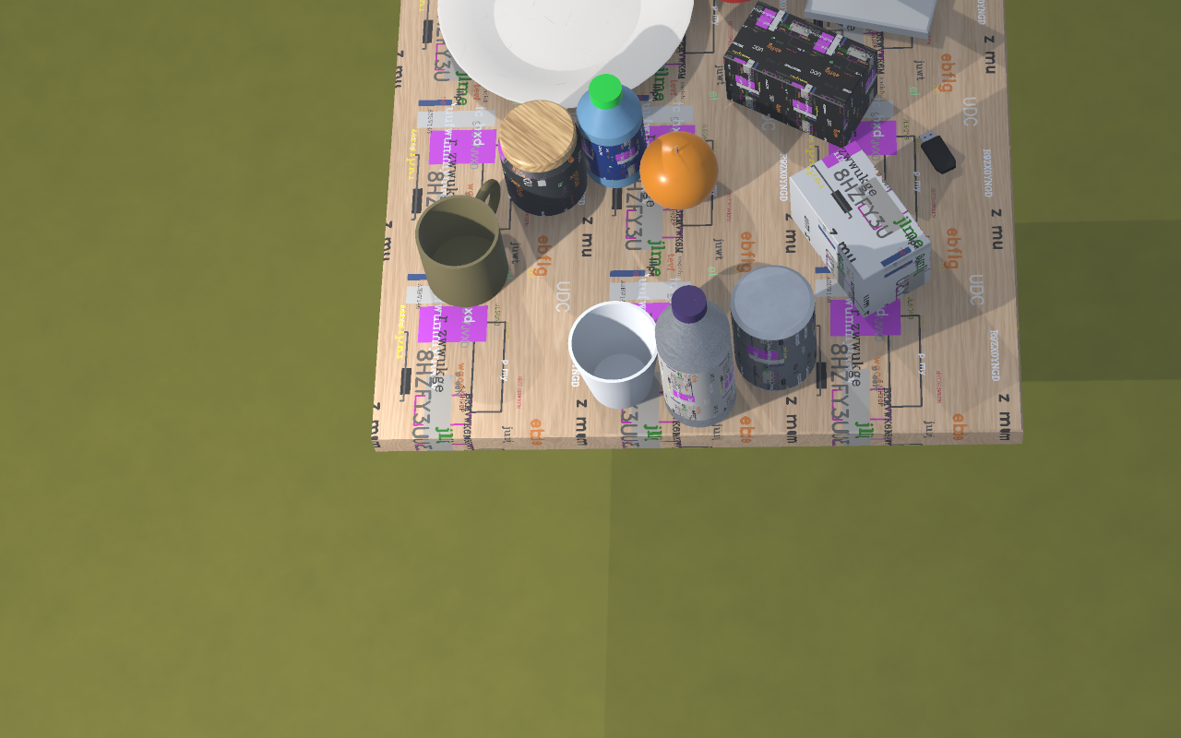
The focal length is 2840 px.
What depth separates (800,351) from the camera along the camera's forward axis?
2502mm

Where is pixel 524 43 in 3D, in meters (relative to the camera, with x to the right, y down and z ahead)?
(-0.064, -0.314, 2.745)

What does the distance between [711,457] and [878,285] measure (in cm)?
82.7

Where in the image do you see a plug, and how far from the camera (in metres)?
(937, 152), 2.647 metres

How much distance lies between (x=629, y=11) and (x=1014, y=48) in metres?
0.946

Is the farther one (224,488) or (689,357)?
(224,488)

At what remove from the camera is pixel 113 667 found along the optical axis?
3294 millimetres

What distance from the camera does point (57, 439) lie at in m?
3.432

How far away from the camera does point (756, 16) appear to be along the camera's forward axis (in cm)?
265.0

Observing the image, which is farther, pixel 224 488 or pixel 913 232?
pixel 224 488

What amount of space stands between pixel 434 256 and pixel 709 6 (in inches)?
14.68

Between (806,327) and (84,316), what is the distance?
1.310 m

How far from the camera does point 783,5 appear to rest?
2.743 m

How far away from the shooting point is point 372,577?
331.5 cm

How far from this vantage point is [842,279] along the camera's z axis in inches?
101.69

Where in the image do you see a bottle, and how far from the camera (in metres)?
(612,132), 2.586 metres

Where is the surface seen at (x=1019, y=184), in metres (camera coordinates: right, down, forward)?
(0.525, -0.225, 3.470)

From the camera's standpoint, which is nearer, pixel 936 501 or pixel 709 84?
pixel 709 84

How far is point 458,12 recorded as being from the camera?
275.4cm
